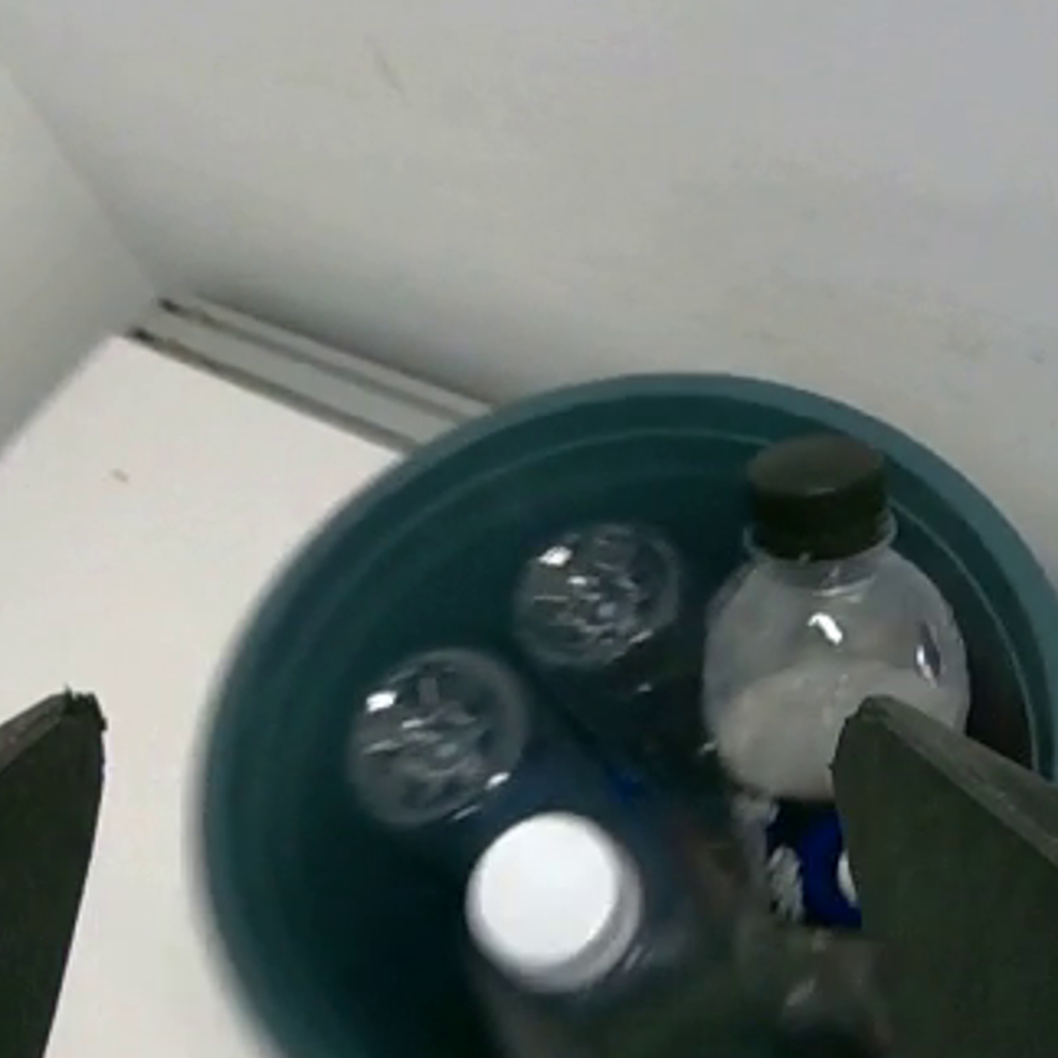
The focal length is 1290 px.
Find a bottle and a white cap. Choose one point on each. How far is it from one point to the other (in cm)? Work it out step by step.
Bottle: at (830, 620), depth ≈ 28.0 cm
White cap: at (551, 889), depth ≈ 32.7 cm
Offset in the image plane ≈ 9.2 cm
Depth offset = 32.7 - 28.0 = 4.7 cm
Distance = sqrt(offset in the image plane^2 + depth offset^2) = sqrt(9.2^2 + 4.7^2) = 10.3 cm
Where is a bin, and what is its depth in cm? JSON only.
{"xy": [342, 938], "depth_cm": 36.3}
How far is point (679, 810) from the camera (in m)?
0.350
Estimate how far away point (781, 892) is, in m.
0.311
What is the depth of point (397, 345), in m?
0.822
